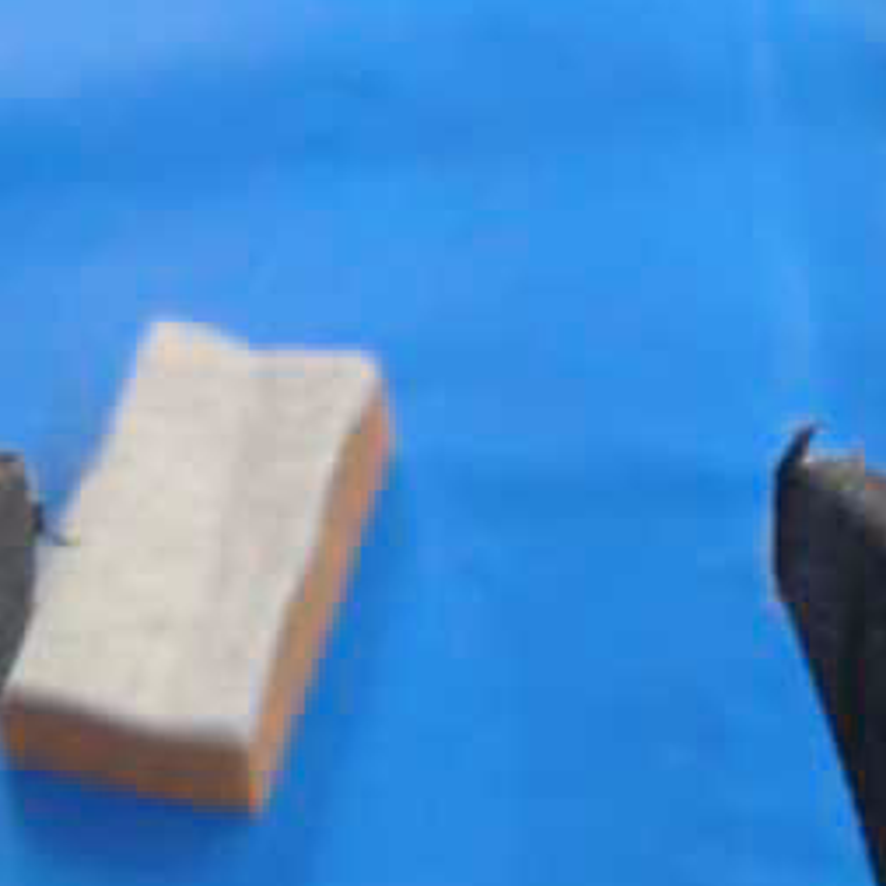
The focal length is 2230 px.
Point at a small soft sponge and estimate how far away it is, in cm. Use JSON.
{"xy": [187, 593], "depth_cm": 45.7}
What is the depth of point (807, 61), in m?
0.628
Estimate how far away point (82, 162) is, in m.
0.600
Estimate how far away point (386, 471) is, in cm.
52.4
